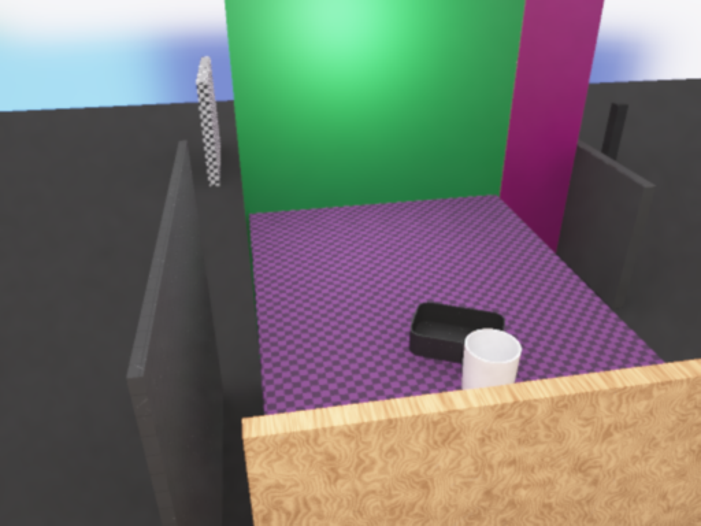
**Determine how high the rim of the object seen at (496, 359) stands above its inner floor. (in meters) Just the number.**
0.086

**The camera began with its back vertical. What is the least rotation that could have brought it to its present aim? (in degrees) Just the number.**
30

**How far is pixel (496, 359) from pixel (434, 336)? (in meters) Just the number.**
0.147

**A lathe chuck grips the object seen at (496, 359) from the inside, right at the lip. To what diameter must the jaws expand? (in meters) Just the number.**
0.086

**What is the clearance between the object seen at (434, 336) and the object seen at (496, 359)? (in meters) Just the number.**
0.010

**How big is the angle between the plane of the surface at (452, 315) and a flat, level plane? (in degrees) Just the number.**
90

